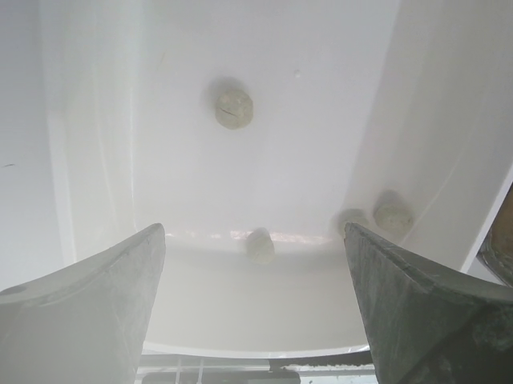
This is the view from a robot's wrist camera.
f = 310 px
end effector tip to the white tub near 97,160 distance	15.1 cm
